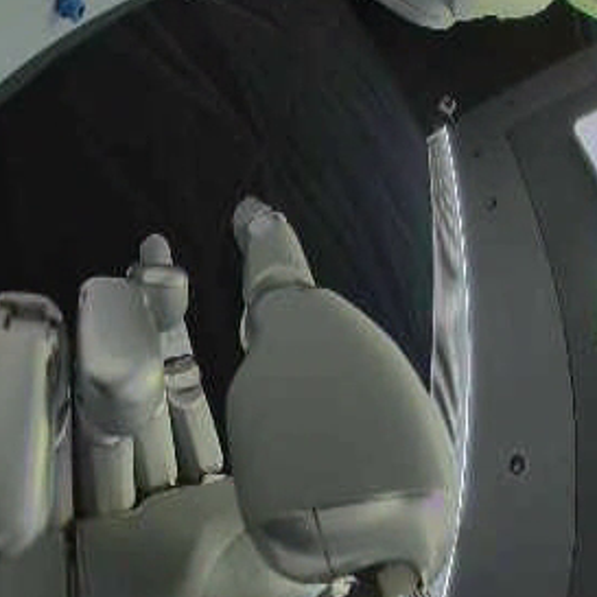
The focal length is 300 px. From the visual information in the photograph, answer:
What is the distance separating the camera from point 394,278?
1.570 meters

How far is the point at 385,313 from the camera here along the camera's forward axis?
4.734 ft

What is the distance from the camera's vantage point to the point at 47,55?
0.158m

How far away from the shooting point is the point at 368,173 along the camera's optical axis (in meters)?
1.477

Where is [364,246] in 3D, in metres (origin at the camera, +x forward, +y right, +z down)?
(1.328, 0.298, -0.187)

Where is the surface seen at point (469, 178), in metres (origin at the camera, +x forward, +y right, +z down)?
(2.259, 1.460, -0.786)

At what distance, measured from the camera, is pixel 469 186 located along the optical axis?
2.242 metres

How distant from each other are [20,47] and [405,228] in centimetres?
190.6

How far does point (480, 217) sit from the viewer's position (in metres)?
2.066

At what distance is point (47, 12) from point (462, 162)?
2891 millimetres

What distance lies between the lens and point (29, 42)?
5.03 inches

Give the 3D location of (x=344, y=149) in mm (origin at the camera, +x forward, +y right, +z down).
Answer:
(1298, 225, -536)

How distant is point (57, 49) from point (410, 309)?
179.1cm

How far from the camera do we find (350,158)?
1339 millimetres

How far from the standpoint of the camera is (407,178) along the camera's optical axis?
78.82 inches
